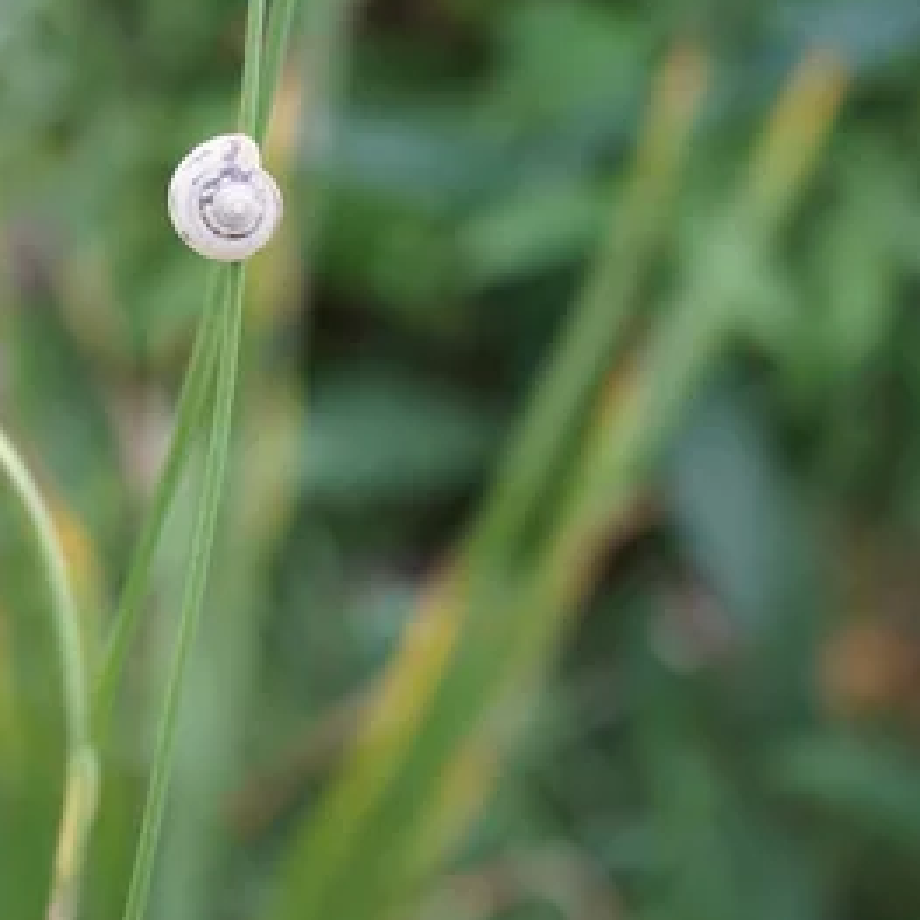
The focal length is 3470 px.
Tell me how wide the snail shell at (225, 201) is.
Answer:
The estimated width of the snail shell at (225, 201) is 14 mm.
What distance separates the green plant stem at (169, 732) from the snail shell at (225, 201)?
Answer:
The actual distance between the green plant stem at (169, 732) and the snail shell at (225, 201) is close to 74 mm.
